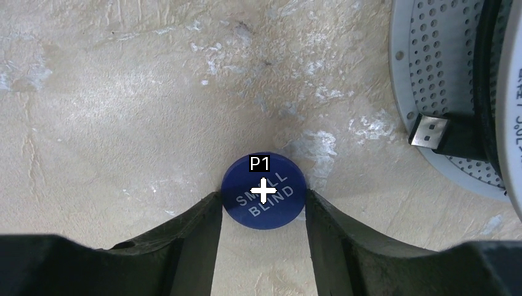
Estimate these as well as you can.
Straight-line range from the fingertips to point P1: 0.3 inches.
